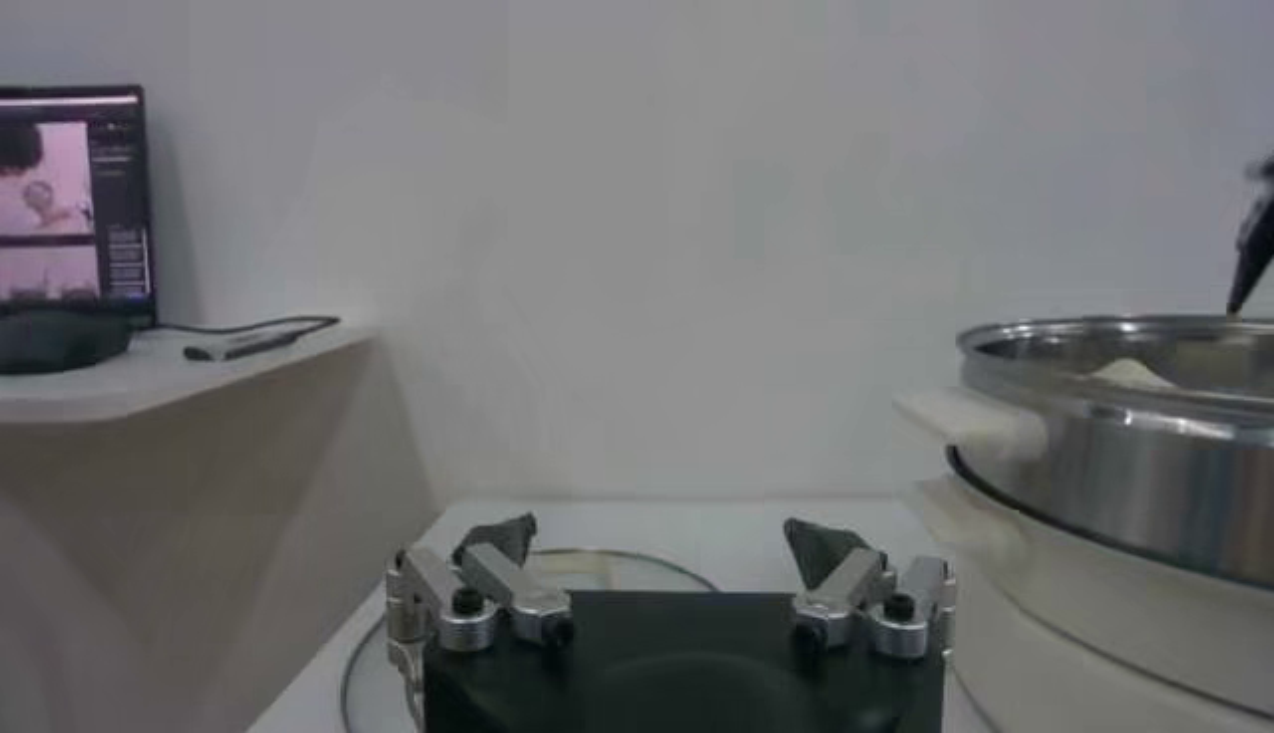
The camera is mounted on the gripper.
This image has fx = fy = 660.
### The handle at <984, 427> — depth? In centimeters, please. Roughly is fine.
31 centimetres.

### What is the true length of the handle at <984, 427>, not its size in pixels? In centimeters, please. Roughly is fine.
8 centimetres.

